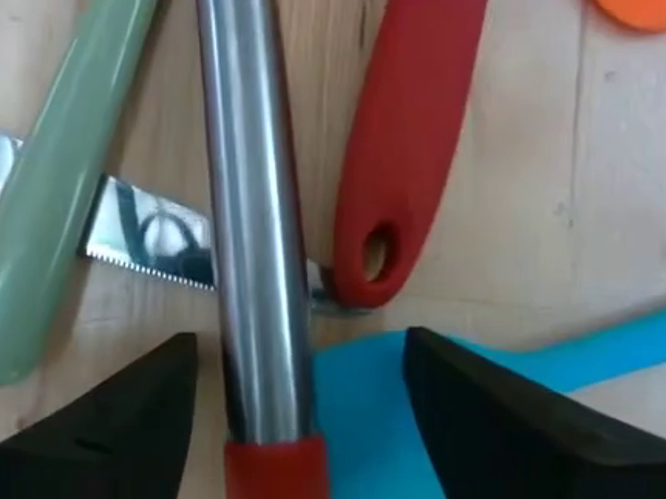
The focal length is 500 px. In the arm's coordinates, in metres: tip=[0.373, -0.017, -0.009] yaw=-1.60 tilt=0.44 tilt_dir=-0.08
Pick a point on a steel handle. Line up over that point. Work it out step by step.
Steel handle: pixel (249, 217)
Going straight down, the gripper lands at: (307, 354)
Offset right in the image ≈ -0.012 m
Offset up in the image ≈ 0.027 m
Image right, in the arm's axes = (cos(yaw), sin(yaw)) = (cos(-1.60), sin(-1.60)) = (-0.029, -1.000)
Image up, in the arm's axes = (-sin(yaw), cos(yaw)) = (1.000, -0.029)
Move = offset right × image right + offset up × image up = -0.012 × (-0.029, -1.000) + 0.027 × (1.000, -0.029) = (0.027, 0.011) m
New position = tip + move = (0.373, -0.017) + (0.027, 0.011) = (0.400, -0.006) m
Length of the move = √(0.027² + 0.011²) = 0.029 m
Already lined up (within 0.02 m)? 0.029 ≥ 0.02, so no
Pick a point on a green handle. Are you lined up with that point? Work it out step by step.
Green handle: pixel (57, 203)
Going straight down, the gripper lands at: (307, 354)
Offset right in the image ≈ -0.053 m
Offset up in the image ≈ 0.031 m
Image right, in the arm's axes = (cos(yaw), sin(yaw)) = (cos(-1.60), sin(-1.60)) = (-0.029, -1.000)
Image up, in the arm's axes = (-sin(yaw), cos(yaw)) = (1.000, -0.029)
Move = offset right × image right + offset up × image up = -0.053 × (-0.029, -1.000) + 0.031 × (1.000, -0.029) = (0.033, 0.052) m
New position = tip + move = (0.373, -0.017) + (0.033, 0.052) = (0.406, 0.035) m
Length of the move = √(0.033² + 0.052²) = 0.062 m
Lined up (within 0.02 m)? 0.062 ≥ 0.02, so no
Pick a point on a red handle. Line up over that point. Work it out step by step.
Red handle: pixel (405, 138)
Going straight down, the gripper lands at: (307, 354)
Offset right in the image ≈ 0.020 m
Offset up in the image ≈ 0.045 m
Image right, in the arm's axes = (cos(yaw), sin(yaw)) = (cos(-1.60), sin(-1.60)) = (-0.029, -1.000)
Image up, in the arm's axes = (-sin(yaw), cos(yaw)) = (1.000, -0.029)
Move = offset right × image right + offset up × image up = 0.020 × (-0.029, -1.000) + 0.045 × (1.000, -0.029) = (0.044, -0.021) m
New position = tip + move = (0.373, -0.017) + (0.044, -0.021) = (0.417, -0.038) m
Length of the move = √(0.044² + (-0.021)²) = 0.049 m
Already lined up (within 0.02 m)? 0.049 ≥ 0.02, so no
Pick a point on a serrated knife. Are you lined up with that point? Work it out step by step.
Serrated knife: pixel (136, 238)
Going straight down, the gripper lands at: (307, 354)
Offset right in the image ≈ -0.037 m
Offset up in the image ≈ 0.025 m
Image right, in the arm's axes = (cos(yaw), sin(yaw)) = (cos(-1.60), sin(-1.60)) = (-0.029, -1.000)
Image up, in the arm's axes = (-sin(yaw), cos(yaw)) = (1.000, -0.029)
Move = offset right × image right + offset up × image up = -0.037 × (-0.029, -1.000) + 0.025 × (1.000, -0.029) = (0.026, 0.036) m
New position = tip + move = (0.373, -0.017) + (0.026, 0.036) = (0.399, 0.019) m
Length of the move = √(0.026² + 0.036²) = 0.044 m
Lined up (within 0.02 m)? 0.044 ≥ 0.02, so no
